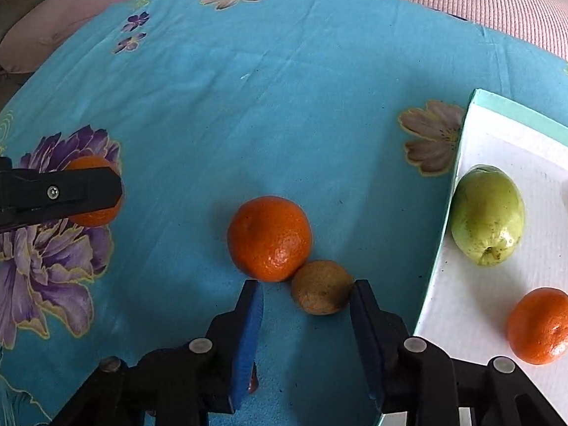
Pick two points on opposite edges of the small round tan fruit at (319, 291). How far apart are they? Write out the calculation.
Real size ≈ 2.4 cm
Endpoints: (314, 314), (328, 260)
Size in the image = √((328 − 314)² + (314 − 260)²) = 56 px
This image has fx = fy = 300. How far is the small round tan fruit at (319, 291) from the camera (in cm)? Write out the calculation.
Distance from the camera = focal length × real size ÷ size in the image = 300 × 2.4 ÷ 56 = 12.9 cm
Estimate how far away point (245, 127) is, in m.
0.19
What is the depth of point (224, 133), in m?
0.19
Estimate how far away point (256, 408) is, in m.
0.11
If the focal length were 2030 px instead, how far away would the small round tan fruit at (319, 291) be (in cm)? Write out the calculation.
Distance from the camera = focal length × real size ÷ size in the image = 2030 × 2.4 ÷ 56 = 87.0 cm
